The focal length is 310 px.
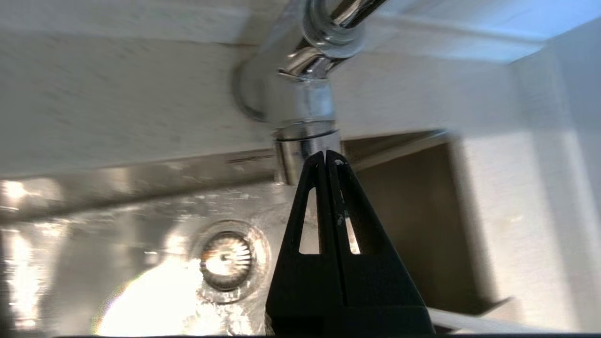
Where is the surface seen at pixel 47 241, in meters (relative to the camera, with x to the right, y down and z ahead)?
(-0.331, 0.088, 0.390)

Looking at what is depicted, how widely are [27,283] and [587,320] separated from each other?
0.736 metres

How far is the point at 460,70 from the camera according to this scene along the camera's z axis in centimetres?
39.9

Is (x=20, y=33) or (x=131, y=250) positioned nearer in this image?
(x=20, y=33)

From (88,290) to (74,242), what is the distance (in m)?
0.065

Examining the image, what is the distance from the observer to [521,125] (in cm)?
43.9

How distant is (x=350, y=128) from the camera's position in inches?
12.67

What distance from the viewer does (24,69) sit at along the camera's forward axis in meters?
0.223

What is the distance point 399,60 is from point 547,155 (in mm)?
263

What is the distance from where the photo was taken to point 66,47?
237mm

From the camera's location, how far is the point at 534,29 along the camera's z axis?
1.219ft

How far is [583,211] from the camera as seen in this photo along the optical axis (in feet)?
1.330

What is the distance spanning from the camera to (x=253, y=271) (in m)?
0.500

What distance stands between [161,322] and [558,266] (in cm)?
57.2

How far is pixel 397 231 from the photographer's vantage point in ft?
1.472

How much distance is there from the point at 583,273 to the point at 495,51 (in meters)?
0.327

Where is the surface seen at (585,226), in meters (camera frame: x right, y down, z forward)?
(0.378, 0.072, 0.407)

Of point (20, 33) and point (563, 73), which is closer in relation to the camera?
point (20, 33)

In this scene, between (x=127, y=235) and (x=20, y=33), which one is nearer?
(x=20, y=33)

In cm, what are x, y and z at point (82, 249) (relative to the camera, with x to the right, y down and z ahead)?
(-29.6, 10.2, 40.6)

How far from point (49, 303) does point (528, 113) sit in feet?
2.287
